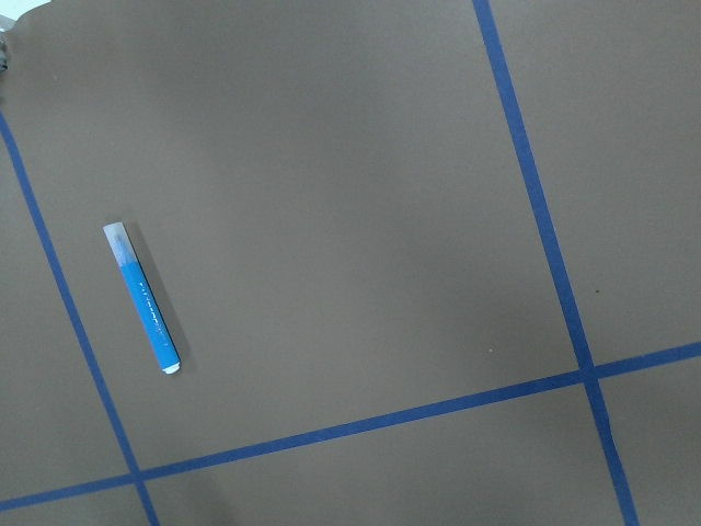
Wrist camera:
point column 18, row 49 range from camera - 0.422m
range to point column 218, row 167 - 0.401m
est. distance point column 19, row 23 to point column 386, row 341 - 0.399m
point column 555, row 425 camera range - 0.373m
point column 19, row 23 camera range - 0.416m
